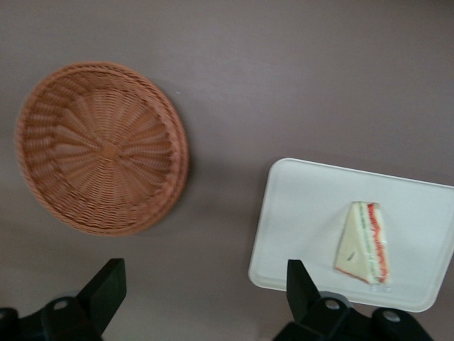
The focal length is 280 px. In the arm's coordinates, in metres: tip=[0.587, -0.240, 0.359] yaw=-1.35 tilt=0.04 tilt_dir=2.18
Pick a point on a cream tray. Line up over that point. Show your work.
Cream tray: at (298, 212)
Where the gripper would land: (227, 168)
Offset right in the picture ≈ 0.134 m
Offset up in the picture ≈ -0.087 m
Picture right, in the arm's axes = (cos(yaw), sin(yaw)) = (cos(-1.35), sin(-1.35)) = (0.219, -0.976)
Picture up, in the arm's axes = (-sin(yaw), cos(yaw)) = (0.976, 0.219)
Move = offset right · picture right + offset up · picture up = 0.134 · (0.219, -0.976) + (-0.087) · (0.976, 0.219) = (-0.056, -0.150) m
New position = tip + move = (0.587, -0.240) + (-0.056, -0.150) = (0.531, -0.390) m
Distance to move = √((-0.056)² + (-0.150)²) = 0.160 m
Lined up already (within 0.02 m)? 0.160 ≥ 0.02, so no
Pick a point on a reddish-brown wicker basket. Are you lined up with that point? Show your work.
Reddish-brown wicker basket: at (99, 145)
Where the gripper would land: (227, 168)
Offset right in the picture ≈ -0.231 m
Offset up in the picture ≈ 0.046 m
Picture right, in the arm's axes = (cos(yaw), sin(yaw)) = (cos(-1.35), sin(-1.35)) = (0.219, -0.976)
Picture up, in the arm's axes = (-sin(yaw), cos(yaw)) = (0.976, 0.219)
Move = offset right · picture right + offset up · picture up = -0.231 · (0.219, -0.976) + 0.046 · (0.976, 0.219) = (-0.006, 0.236) m
New position = tip + move = (0.587, -0.240) + (-0.006, 0.236) = (0.581, -0.004) m
Distance to move = √((-0.006)² + 0.236²) = 0.236 m
Lined up (within 0.02 m)? 0.236 ≥ 0.02, so no
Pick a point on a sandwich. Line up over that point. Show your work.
Sandwich: at (364, 244)
Where the gripper would land: (227, 168)
Offset right in the picture ≈ 0.238 m
Offset up in the picture ≈ -0.127 m
Picture right, in the arm's axes = (cos(yaw), sin(yaw)) = (cos(-1.35), sin(-1.35)) = (0.219, -0.976)
Picture up, in the arm's axes = (-sin(yaw), cos(yaw)) = (0.976, 0.219)
Move = offset right · picture right + offset up · picture up = 0.238 · (0.219, -0.976) + (-0.127) · (0.976, 0.219) = (-0.072, -0.260) m
New position = tip + move = (0.587, -0.240) + (-0.072, -0.260) = (0.515, -0.500) m
Distance to move = √((-0.072)² + (-0.260)²) = 0.270 m
Lined up already (within 0.02 m)? 0.270 ≥ 0.02, so no
